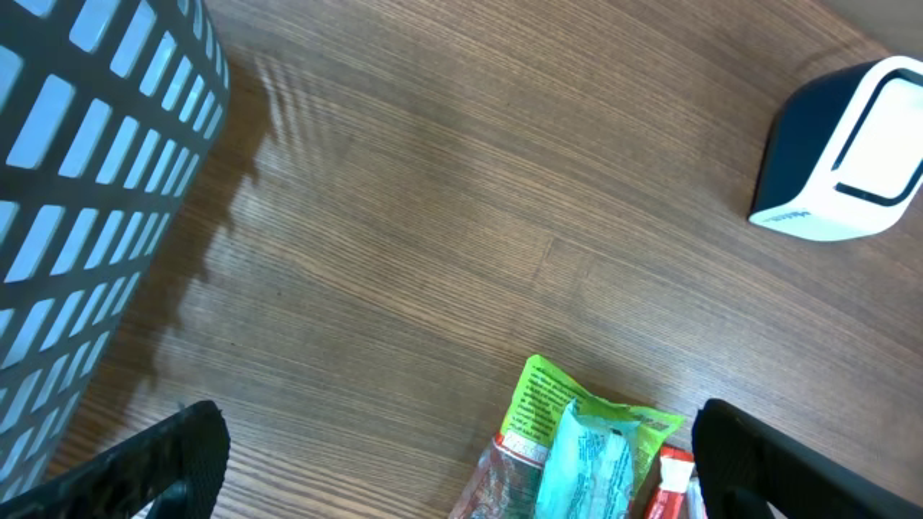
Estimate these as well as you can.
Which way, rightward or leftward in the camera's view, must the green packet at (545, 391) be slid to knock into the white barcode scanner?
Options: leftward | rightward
rightward
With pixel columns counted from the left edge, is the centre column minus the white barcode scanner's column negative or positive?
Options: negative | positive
negative
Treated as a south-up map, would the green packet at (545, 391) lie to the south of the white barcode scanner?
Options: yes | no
no
